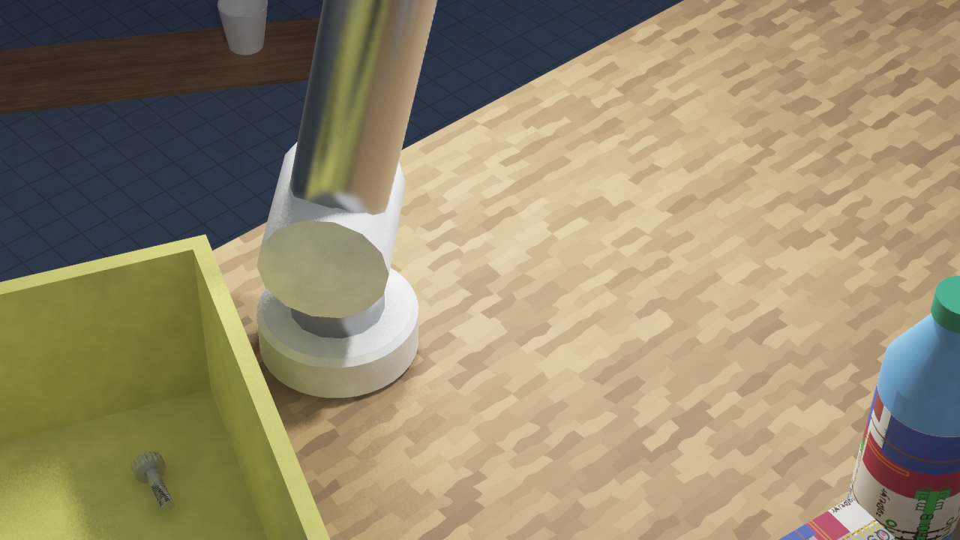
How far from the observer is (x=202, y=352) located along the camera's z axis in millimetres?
1026

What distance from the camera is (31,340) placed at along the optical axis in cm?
96.9

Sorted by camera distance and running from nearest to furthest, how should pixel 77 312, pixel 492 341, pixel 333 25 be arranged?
1. pixel 333 25
2. pixel 77 312
3. pixel 492 341

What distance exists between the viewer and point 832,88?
4.259ft

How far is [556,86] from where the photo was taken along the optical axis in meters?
1.293

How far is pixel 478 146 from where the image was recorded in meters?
1.237

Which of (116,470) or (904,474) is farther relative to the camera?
(116,470)

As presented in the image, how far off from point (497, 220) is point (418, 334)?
126 millimetres

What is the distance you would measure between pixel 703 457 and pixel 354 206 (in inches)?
10.30

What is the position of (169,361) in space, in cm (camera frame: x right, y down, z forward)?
(-18.8, 5.5, 102.0)

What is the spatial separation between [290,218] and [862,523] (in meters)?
0.359

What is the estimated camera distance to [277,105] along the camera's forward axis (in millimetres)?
2743

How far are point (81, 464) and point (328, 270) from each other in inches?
7.44

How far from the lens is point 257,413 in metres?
0.878

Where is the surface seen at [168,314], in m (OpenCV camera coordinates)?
(-0.184, 0.026, 0.995)

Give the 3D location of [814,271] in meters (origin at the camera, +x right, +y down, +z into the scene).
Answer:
(0.228, 0.001, 1.145)

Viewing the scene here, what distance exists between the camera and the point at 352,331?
103.9 centimetres

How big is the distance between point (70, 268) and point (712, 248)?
44.2 cm

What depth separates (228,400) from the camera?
0.981 meters

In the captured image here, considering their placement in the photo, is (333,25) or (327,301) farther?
(327,301)

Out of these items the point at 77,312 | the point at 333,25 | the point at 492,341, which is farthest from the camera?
the point at 492,341

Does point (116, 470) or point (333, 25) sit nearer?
point (333, 25)

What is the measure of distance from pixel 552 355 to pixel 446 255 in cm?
11.7
